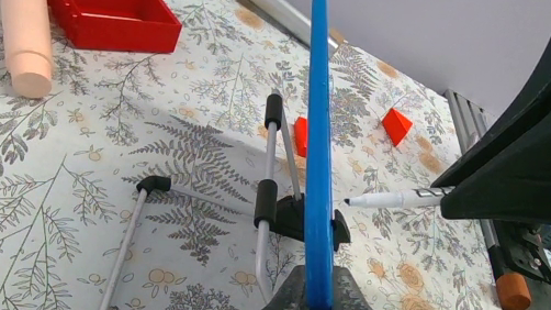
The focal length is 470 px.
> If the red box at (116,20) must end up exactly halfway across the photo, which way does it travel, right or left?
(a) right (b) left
a
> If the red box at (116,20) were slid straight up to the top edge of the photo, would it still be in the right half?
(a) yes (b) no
b
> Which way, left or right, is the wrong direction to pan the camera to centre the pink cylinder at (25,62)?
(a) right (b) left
a
